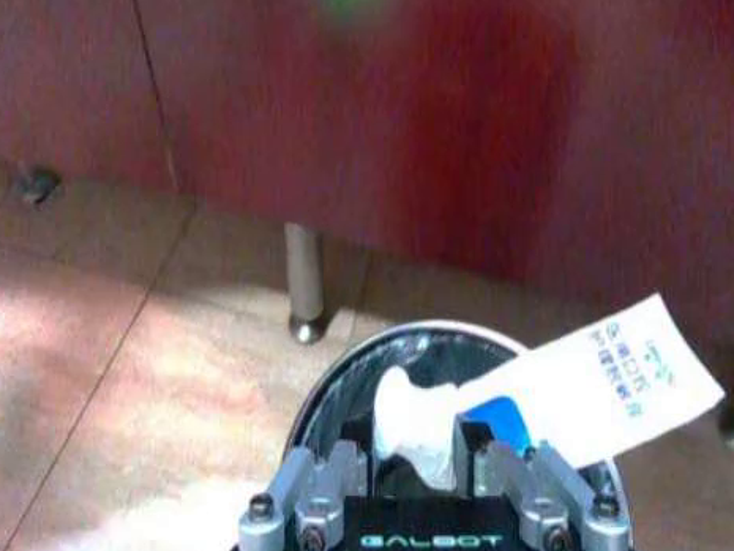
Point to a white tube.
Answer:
(573,387)

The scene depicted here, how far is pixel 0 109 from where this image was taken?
1.949ft

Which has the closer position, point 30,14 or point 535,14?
point 535,14

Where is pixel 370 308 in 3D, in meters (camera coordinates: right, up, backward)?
(0.005, -0.038, -0.779)

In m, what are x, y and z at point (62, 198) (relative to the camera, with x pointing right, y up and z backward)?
(-0.513, 0.098, -0.883)

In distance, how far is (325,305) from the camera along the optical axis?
2.558 feet

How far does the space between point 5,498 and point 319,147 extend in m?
0.500

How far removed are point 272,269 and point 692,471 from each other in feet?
2.075

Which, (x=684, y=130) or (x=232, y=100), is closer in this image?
(x=684, y=130)

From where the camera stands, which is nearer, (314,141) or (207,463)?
(314,141)

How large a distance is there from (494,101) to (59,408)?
0.625m

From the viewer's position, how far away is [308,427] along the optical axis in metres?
0.401

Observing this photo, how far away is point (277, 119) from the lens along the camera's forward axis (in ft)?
1.673

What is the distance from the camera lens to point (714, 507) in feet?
2.089

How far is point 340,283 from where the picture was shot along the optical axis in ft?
2.624

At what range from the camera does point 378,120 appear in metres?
0.481

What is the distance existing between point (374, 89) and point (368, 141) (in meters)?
0.043

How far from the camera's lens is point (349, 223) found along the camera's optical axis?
0.556m
